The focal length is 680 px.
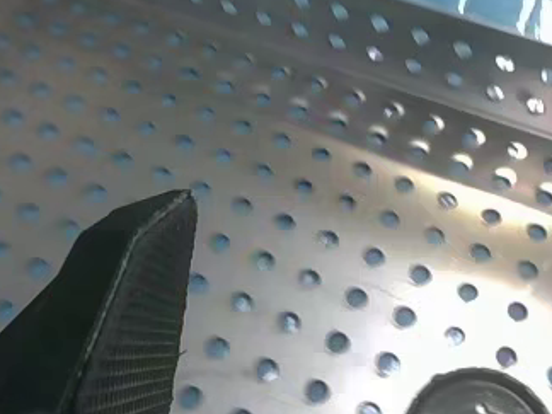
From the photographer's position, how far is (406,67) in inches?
9.19

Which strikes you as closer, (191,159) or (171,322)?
(171,322)

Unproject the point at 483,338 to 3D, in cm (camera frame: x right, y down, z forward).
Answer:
(5.9, 3.7, 19.0)

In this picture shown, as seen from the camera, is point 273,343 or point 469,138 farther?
point 469,138

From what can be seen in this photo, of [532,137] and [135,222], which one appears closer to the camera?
[135,222]

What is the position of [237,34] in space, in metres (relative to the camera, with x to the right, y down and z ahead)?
(-0.015, -0.067, 0.258)

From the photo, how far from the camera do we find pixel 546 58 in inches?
8.47

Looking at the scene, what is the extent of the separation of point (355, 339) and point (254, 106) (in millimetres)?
91

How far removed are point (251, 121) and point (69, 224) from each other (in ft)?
0.226

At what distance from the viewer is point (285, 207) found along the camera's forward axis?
0.702ft

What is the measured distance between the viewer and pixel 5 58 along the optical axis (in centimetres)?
25.3

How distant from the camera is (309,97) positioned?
23.8 centimetres

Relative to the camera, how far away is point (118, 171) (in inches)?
8.77

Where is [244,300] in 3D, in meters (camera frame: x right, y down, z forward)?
(-0.009, 0.027, 0.197)

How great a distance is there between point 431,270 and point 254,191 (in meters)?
0.060

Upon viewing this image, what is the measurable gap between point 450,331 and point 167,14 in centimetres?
16.4

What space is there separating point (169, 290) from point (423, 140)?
15.4 centimetres

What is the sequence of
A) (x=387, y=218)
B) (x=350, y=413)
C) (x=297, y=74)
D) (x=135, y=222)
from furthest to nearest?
(x=297, y=74)
(x=387, y=218)
(x=350, y=413)
(x=135, y=222)

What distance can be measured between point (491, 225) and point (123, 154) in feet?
0.402

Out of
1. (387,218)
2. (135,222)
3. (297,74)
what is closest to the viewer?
(135,222)

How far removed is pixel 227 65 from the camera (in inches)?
9.80

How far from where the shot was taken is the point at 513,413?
159mm

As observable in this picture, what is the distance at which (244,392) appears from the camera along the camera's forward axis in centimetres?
18.2
